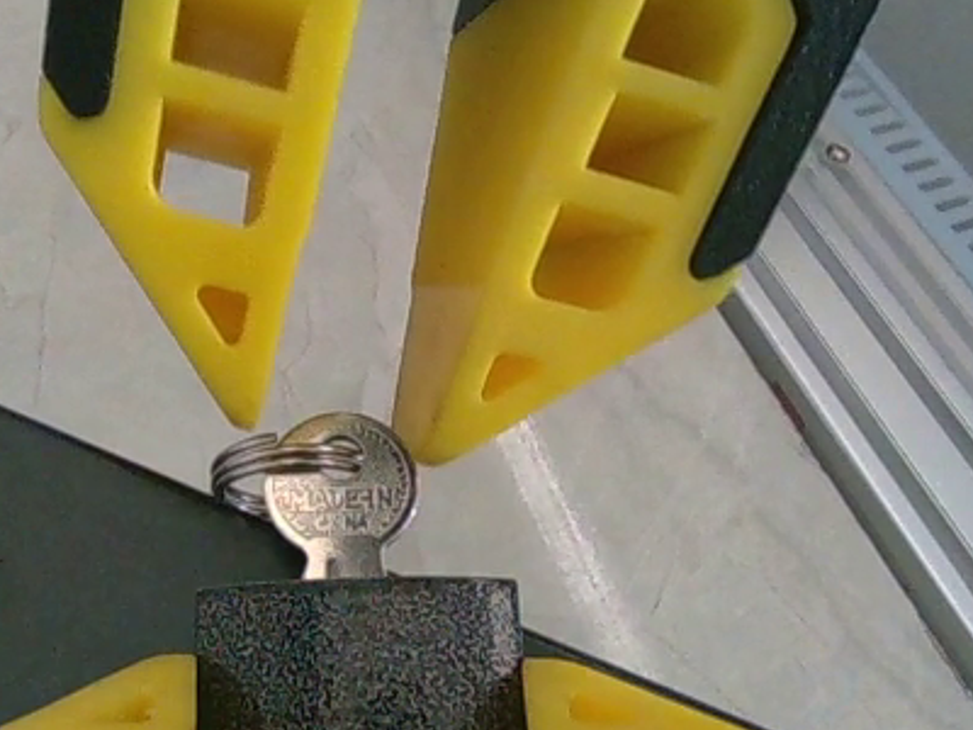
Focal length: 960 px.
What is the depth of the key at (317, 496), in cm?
10.2
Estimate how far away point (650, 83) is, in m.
0.089
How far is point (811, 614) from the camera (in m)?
0.296
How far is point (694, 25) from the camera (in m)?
0.092
